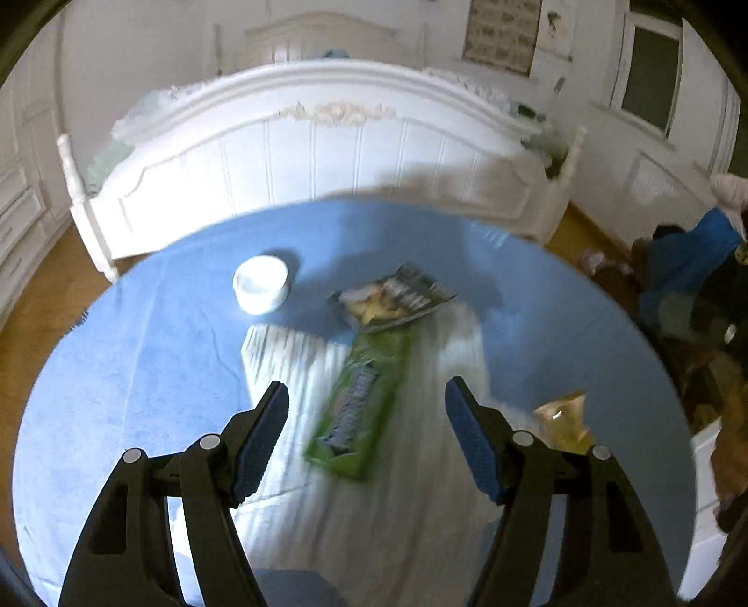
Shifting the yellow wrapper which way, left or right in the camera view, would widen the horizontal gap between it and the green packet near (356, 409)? right
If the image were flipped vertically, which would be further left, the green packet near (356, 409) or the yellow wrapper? the green packet
